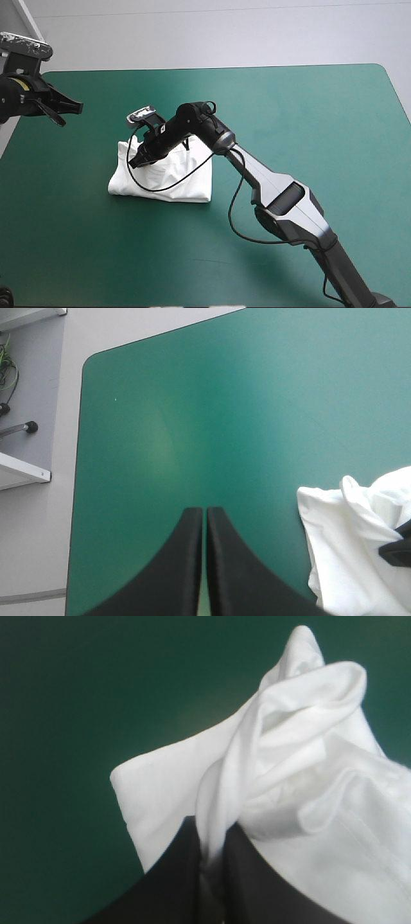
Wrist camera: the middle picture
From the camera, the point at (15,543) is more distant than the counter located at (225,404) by 1.09 meters.
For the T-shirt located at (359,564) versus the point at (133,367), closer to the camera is the T-shirt located at (359,564).
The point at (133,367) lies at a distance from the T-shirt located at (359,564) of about 0.49 meters.
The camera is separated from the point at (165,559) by 0.08 meters.
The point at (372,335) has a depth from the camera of 0.48 meters.
